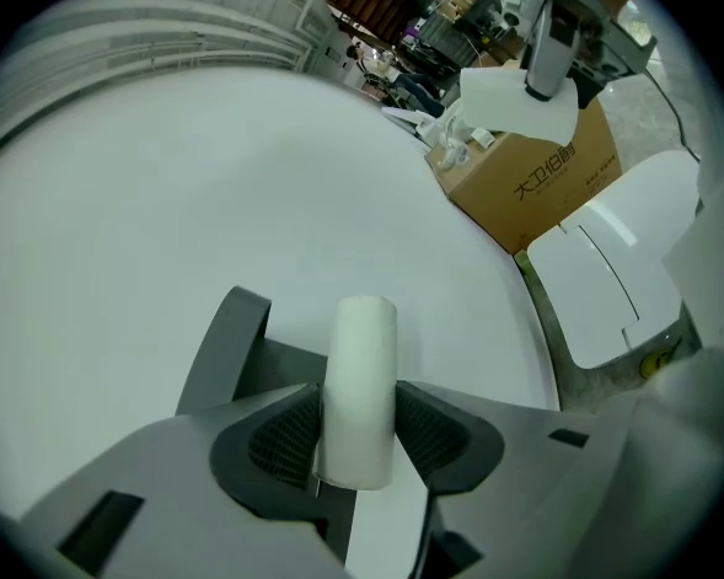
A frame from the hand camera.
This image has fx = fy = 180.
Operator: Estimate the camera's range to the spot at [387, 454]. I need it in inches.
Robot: 3.0
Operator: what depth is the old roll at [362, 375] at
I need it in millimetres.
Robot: 94
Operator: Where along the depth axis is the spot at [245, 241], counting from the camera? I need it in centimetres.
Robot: 19.4
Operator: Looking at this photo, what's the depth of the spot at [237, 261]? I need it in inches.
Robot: 7.0
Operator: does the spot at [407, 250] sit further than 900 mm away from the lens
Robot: No.
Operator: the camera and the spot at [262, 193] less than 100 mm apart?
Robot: No.
